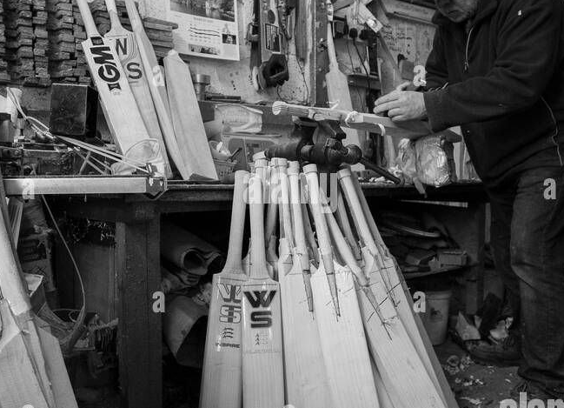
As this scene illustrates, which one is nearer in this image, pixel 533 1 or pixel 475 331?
pixel 533 1

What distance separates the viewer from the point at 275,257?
5.66 feet

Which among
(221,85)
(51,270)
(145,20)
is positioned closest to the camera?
(51,270)

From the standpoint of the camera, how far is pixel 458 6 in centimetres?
216

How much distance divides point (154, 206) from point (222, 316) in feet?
1.29

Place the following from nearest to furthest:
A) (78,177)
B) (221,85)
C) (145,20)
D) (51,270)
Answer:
(78,177) < (51,270) < (145,20) < (221,85)

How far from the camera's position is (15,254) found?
115 centimetres

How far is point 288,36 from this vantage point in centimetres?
320

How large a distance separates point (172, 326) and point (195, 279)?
21 centimetres

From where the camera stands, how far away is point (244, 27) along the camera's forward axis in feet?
10.0

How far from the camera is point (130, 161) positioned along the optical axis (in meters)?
1.81

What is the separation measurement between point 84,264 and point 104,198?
45 centimetres

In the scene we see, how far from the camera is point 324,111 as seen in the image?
2.06 metres

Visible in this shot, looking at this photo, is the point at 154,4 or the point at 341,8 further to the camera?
the point at 341,8

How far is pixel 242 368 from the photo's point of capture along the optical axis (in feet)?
5.10

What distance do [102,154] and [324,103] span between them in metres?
1.76

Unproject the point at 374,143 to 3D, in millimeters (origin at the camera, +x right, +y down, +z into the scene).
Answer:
(550, -347, 3079)

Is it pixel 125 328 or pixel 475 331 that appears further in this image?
pixel 475 331

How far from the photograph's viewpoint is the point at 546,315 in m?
1.99

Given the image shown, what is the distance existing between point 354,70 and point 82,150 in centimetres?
209

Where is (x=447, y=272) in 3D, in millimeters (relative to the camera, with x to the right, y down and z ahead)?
(921, 386, 2848)

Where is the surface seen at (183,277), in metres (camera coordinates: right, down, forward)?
(-0.37, 0.28, 1.94)

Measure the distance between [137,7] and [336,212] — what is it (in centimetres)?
154
